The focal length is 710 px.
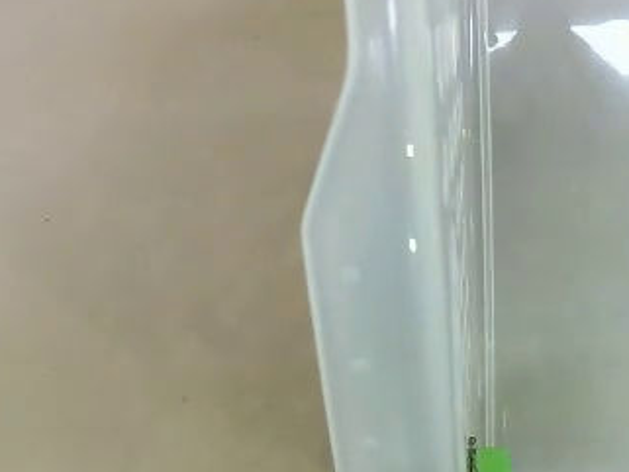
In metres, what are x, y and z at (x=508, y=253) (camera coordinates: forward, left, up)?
(0.163, -0.046, -0.004)

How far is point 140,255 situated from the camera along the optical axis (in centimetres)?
17.0

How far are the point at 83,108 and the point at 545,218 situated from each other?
0.365 ft

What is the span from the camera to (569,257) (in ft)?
0.526

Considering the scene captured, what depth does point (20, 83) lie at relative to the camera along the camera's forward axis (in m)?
0.160

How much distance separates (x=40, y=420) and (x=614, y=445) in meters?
0.160

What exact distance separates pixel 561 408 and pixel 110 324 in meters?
0.118

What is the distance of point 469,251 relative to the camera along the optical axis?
16.1cm

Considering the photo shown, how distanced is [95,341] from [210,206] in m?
0.050

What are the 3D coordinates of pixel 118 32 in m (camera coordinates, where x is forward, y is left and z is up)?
(0.154, 0.045, 0.046)

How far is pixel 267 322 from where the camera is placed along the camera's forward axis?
0.560 feet

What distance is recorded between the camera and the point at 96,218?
0.168m

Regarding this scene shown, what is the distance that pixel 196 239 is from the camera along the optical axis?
0.547ft

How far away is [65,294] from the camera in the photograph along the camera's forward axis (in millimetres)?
176

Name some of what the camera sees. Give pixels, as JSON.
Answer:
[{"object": "basket", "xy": [394, 290]}]
